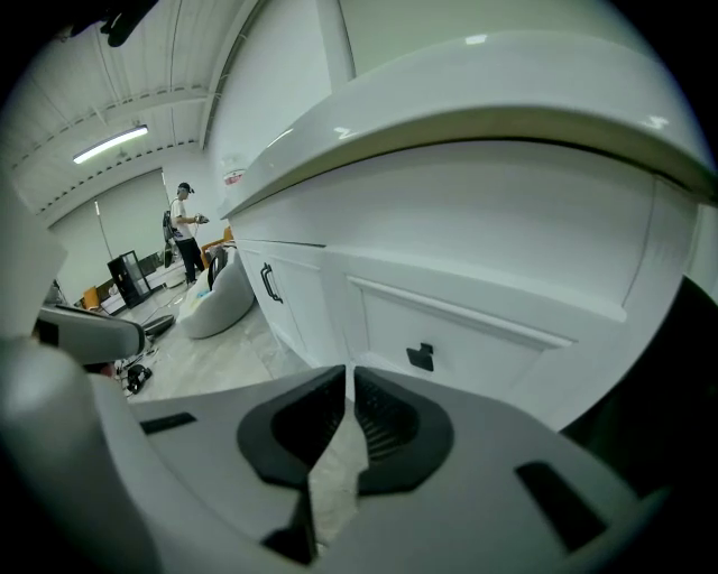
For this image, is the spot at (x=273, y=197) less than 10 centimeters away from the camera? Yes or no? No
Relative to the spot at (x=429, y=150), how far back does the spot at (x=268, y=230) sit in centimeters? Depth difference is 23.1 centimeters.
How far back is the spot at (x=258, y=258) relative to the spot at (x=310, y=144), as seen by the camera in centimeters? It's 35.6 centimeters farther away.
